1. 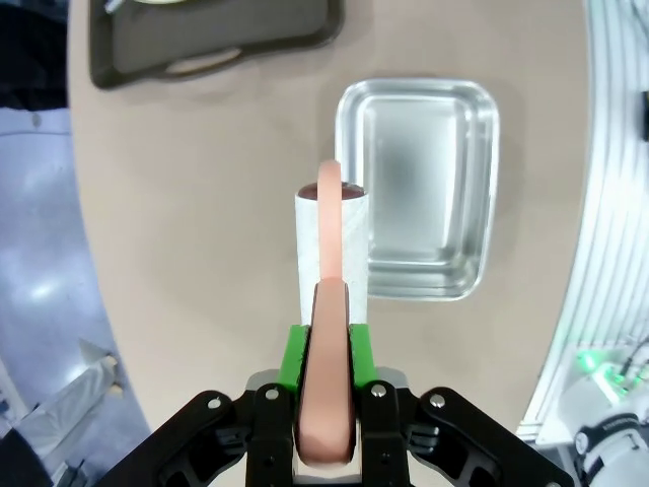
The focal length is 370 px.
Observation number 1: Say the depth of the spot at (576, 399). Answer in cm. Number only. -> 51.1
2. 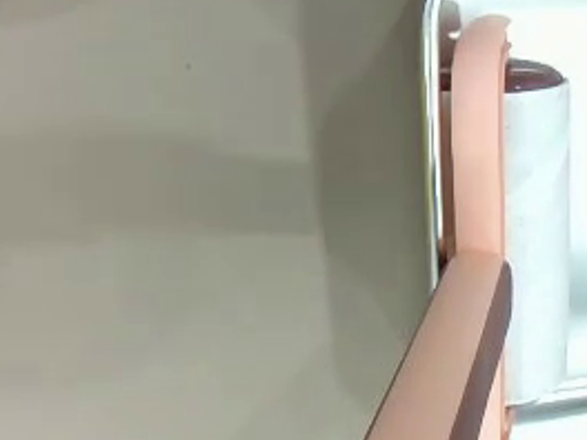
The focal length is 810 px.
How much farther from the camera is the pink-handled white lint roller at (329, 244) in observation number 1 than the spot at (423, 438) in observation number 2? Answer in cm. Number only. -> 4.6
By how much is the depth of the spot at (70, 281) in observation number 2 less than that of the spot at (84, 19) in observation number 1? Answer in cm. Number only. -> 5.3
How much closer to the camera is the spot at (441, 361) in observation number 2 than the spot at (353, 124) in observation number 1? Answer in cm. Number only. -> 13.9
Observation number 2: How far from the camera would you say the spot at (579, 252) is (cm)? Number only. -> 27.8
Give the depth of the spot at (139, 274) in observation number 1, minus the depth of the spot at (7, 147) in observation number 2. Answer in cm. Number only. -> 17.8
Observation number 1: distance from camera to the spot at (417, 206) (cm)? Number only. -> 34.6
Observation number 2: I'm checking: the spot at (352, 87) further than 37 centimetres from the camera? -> no
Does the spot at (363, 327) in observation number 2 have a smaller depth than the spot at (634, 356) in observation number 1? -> yes
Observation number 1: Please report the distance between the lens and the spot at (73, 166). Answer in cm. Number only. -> 137.3
